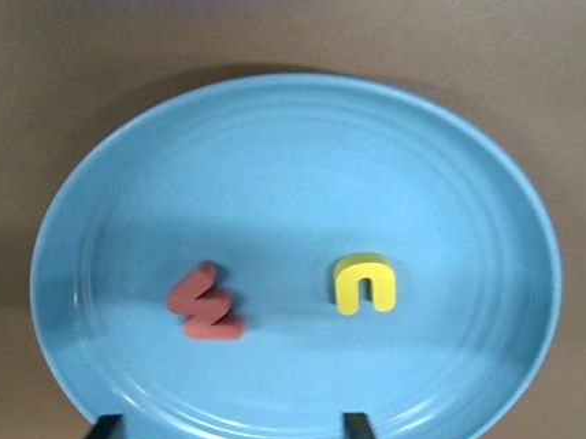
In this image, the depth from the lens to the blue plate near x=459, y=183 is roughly 18.8 cm.
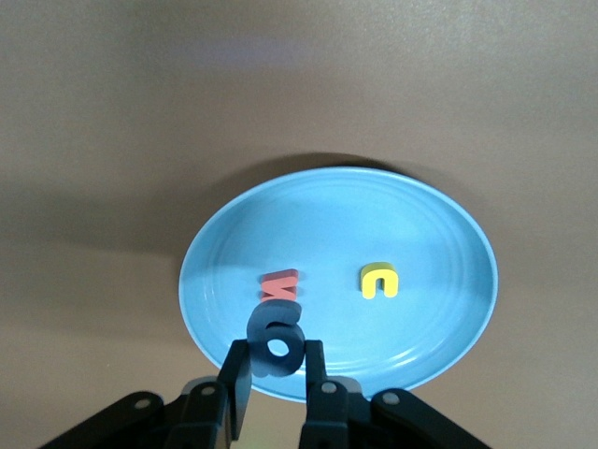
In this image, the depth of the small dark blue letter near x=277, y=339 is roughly 14.6 cm.
